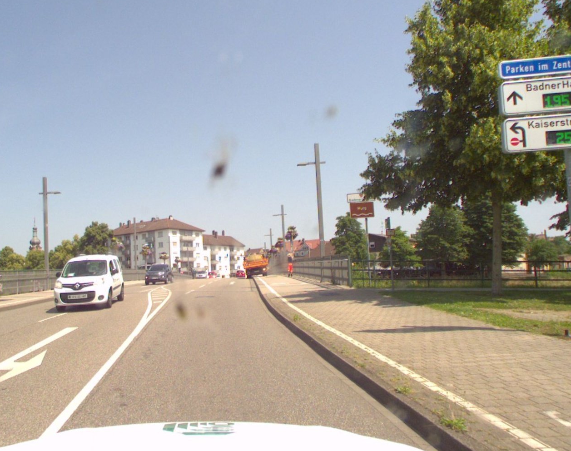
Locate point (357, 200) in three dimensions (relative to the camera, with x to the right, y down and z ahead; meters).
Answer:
(2.53, -0.91, 18.07)

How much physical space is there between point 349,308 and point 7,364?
765 centimetres

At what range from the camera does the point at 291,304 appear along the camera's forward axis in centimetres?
1260

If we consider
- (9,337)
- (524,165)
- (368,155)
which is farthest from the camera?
(368,155)

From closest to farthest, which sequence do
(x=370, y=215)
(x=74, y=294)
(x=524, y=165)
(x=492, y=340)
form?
1. (x=492, y=340)
2. (x=524, y=165)
3. (x=74, y=294)
4. (x=370, y=215)

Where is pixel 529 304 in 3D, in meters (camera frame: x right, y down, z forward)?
(5.27, 1.80, 11.21)

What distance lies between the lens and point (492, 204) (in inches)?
543

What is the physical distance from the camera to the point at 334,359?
6.39 m

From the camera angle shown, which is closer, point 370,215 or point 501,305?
point 501,305

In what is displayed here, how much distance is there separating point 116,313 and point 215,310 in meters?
2.78

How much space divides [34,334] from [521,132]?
933cm

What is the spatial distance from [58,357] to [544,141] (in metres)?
7.91

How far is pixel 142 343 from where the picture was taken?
731 cm

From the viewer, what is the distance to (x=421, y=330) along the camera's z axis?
307 inches

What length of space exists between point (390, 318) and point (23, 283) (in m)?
20.4

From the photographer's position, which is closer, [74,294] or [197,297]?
[74,294]

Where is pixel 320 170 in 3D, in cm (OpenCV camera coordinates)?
(150, -273, 2344)

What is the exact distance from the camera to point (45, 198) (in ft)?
82.1

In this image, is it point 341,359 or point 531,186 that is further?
point 531,186

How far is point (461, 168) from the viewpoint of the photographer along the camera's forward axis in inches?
522

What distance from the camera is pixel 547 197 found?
1287cm

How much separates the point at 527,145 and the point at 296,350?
4.54 m

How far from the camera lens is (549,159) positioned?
1099cm
